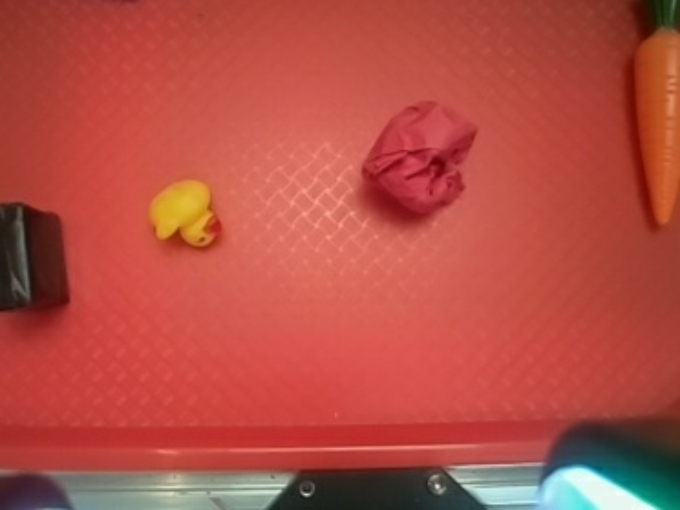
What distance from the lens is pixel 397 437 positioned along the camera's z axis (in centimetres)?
29.1

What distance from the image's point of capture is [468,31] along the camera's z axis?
13.42 inches

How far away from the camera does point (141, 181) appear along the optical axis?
32.2 centimetres

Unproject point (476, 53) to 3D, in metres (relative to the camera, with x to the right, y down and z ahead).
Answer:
(0.075, -0.111, 0.339)

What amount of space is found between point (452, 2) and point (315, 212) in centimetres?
14.2

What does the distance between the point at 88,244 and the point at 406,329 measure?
0.174 metres

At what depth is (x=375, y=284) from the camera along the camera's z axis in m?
0.317

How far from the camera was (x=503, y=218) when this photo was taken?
12.80 inches

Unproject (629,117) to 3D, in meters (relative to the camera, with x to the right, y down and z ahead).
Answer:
(0.160, -0.076, 0.337)

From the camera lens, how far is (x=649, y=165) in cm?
32.3

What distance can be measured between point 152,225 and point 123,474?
0.131 meters

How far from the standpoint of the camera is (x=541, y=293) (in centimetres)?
31.9

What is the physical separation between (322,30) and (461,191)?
0.119 metres

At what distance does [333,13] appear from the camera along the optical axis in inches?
13.39

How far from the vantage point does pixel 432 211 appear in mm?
325

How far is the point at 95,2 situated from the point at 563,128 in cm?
26.9

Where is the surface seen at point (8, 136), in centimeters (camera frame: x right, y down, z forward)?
(-18.1, -6.6, 32.4)

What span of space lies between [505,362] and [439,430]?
5.0cm
